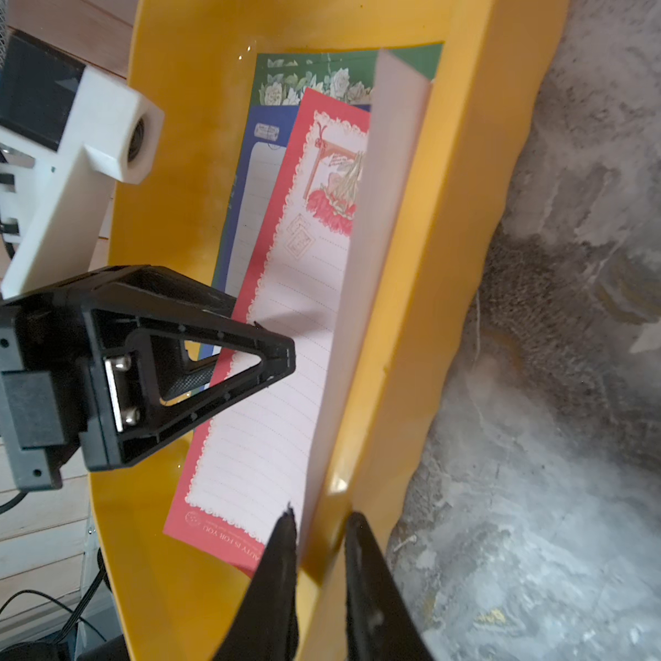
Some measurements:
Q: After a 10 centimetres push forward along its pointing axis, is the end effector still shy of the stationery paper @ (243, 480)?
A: no
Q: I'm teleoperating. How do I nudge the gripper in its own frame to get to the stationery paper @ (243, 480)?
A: 4.1 centimetres left, 5.8 centimetres down, 6.9 centimetres forward
